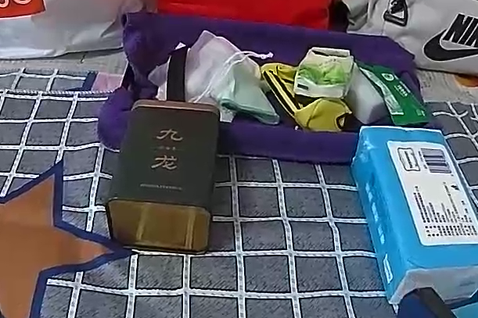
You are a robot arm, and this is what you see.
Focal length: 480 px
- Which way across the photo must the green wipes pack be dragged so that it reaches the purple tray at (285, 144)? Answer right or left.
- left
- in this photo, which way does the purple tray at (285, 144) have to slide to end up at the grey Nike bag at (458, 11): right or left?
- right
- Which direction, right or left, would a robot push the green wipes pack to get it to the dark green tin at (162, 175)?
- left
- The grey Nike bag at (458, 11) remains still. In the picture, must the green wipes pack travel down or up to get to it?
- up
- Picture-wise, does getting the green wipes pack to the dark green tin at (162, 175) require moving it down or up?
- down
